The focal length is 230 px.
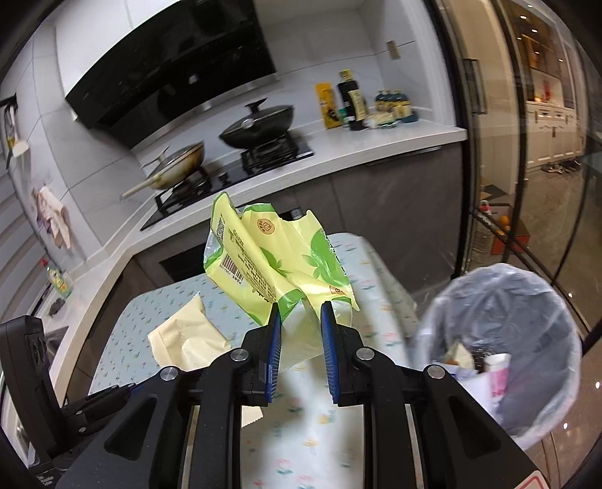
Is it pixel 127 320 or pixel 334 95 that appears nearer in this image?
pixel 127 320

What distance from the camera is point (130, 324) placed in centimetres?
46.6

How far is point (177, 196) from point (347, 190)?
737mm

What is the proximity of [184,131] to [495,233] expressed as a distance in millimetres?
1516

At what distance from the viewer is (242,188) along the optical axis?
0.696 metres

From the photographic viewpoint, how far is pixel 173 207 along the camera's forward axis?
2.808ft

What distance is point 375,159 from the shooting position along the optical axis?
0.645 meters

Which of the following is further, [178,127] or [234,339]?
[178,127]

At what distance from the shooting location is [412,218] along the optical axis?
2.585 ft

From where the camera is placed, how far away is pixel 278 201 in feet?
2.338

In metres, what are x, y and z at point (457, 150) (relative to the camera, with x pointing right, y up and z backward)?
(0.553, 0.366, -0.637)

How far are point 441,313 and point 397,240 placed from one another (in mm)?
632

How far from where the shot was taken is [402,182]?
0.705m

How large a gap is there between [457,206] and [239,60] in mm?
1157

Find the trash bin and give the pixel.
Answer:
(519, 320)

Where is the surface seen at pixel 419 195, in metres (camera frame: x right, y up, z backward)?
(0.415, 0.203, -0.738)

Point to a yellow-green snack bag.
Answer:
(278,259)

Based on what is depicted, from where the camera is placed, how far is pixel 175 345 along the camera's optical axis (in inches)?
6.71

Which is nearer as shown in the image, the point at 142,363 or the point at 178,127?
the point at 142,363
